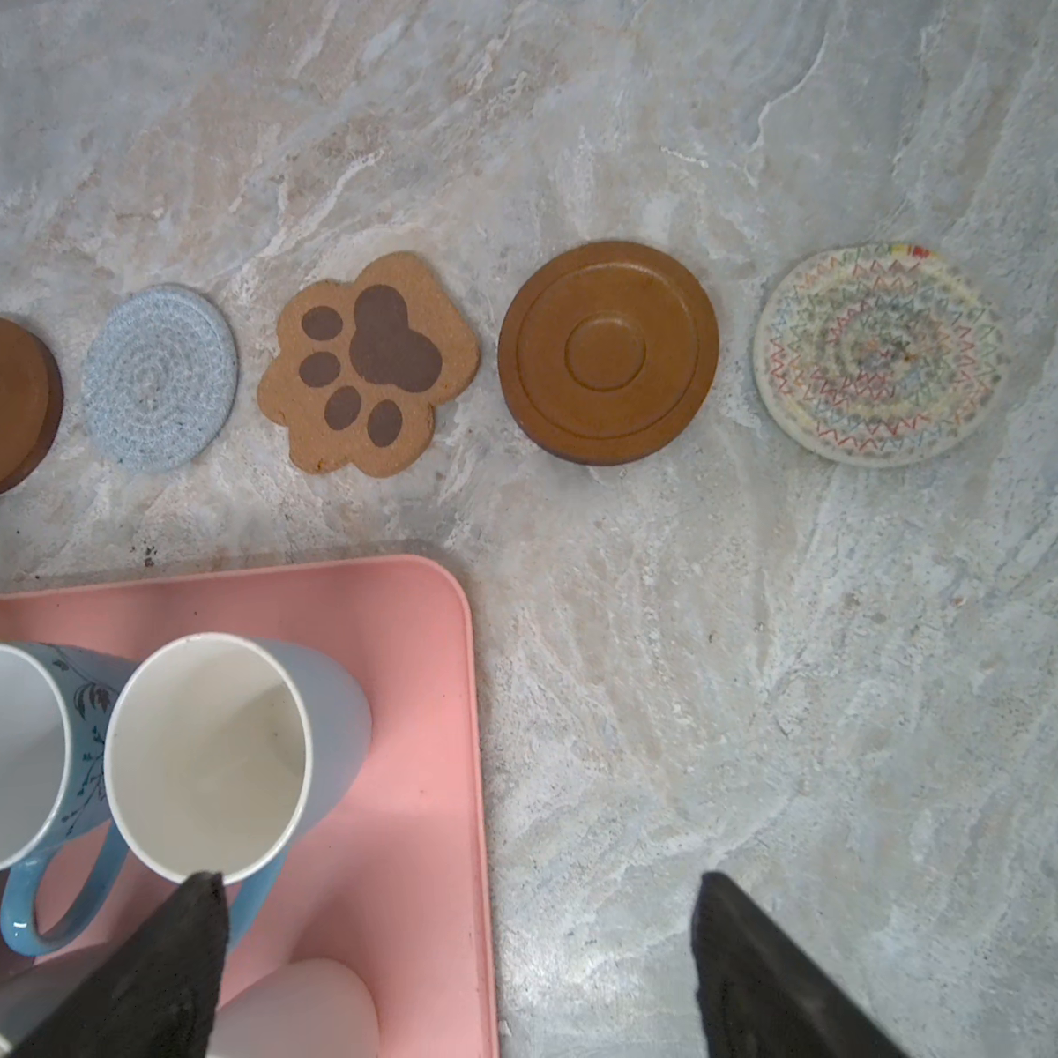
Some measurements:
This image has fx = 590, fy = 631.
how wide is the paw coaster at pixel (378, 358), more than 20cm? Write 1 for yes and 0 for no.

0

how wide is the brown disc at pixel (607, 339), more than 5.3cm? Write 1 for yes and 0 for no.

1

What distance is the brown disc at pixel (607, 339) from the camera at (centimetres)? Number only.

31

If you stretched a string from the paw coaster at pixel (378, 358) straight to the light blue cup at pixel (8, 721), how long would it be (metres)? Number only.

0.25

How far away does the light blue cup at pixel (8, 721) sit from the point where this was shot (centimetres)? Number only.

28

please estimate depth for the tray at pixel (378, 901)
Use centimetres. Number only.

30

